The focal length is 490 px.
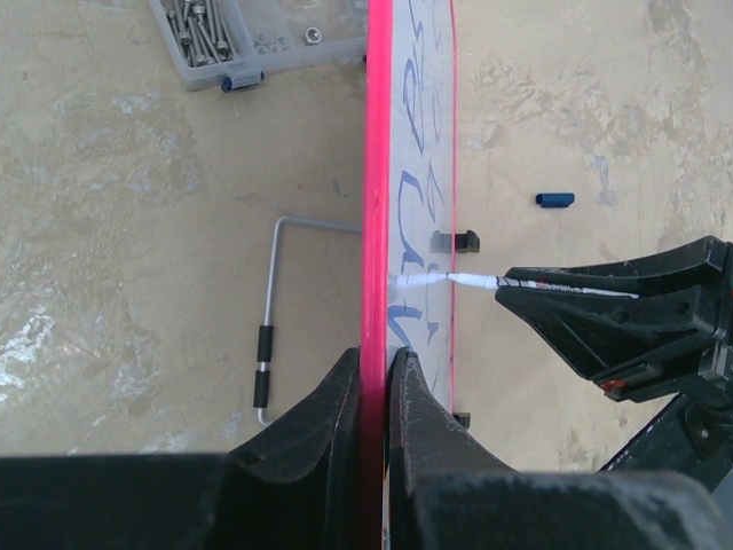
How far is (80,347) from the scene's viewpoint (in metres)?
0.33

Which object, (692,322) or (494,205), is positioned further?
(494,205)

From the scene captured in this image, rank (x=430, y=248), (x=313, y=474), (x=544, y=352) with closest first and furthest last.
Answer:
1. (x=313, y=474)
2. (x=430, y=248)
3. (x=544, y=352)

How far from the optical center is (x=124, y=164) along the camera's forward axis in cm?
33.9

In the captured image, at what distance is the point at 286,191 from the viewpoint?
0.38 meters

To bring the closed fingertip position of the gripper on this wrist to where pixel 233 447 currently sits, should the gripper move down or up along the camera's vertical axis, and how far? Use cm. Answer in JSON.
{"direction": "down", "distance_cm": 9.7}

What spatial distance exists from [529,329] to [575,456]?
14.1cm

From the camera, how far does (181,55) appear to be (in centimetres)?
34.3

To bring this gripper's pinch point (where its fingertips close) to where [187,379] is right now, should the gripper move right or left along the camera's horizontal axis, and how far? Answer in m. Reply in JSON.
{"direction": "left", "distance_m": 0.127}

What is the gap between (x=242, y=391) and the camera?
36.1 cm

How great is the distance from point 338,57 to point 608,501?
1.347 ft

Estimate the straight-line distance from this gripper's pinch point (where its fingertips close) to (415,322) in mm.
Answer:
20

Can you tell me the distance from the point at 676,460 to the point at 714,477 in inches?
2.86

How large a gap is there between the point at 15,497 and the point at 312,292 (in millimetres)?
350

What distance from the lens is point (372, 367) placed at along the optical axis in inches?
4.52

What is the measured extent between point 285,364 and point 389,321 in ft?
0.87

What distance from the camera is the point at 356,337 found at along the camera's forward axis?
0.39 meters

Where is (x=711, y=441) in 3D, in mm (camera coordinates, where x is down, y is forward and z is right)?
(197, 541, 407)

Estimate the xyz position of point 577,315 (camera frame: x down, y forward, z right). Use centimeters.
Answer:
(2.4, 27.7, 12.3)

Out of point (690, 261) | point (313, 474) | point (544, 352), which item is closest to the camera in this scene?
point (313, 474)

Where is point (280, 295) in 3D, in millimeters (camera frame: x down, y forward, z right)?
(15, 373, -63)

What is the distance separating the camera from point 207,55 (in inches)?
13.88

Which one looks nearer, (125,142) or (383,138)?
(383,138)

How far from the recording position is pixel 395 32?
0.13m

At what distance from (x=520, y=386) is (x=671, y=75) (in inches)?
16.42

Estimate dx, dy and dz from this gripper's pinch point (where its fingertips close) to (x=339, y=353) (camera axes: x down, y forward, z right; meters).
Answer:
(0.036, 0.240, -0.025)

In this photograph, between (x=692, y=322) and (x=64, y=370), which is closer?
(x=692, y=322)
